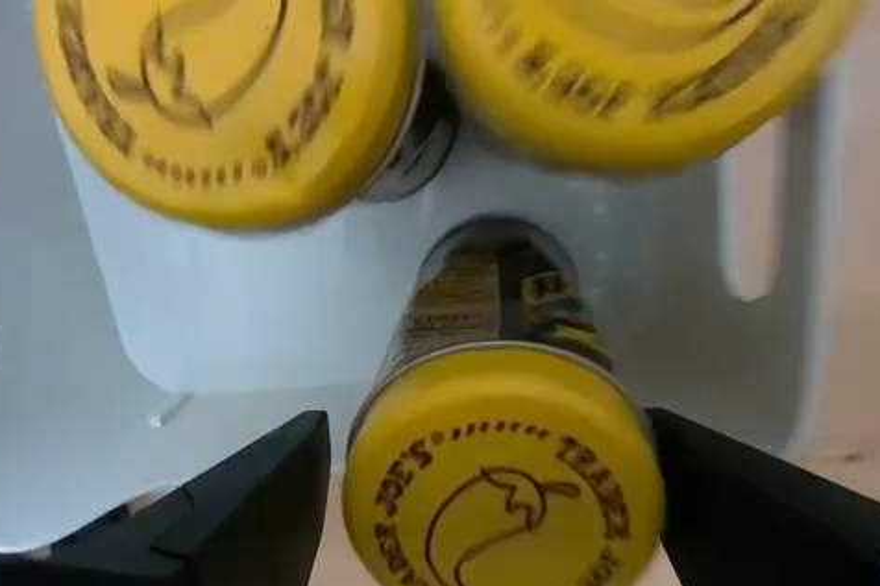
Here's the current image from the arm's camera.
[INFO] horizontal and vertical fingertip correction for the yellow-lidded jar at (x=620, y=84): right by 0.013 metres, up by 0.059 metres
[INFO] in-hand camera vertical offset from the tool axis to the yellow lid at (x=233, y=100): up by 0.058 metres
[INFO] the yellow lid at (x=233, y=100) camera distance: 0.070 metres
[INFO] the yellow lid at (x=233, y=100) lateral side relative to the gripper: left
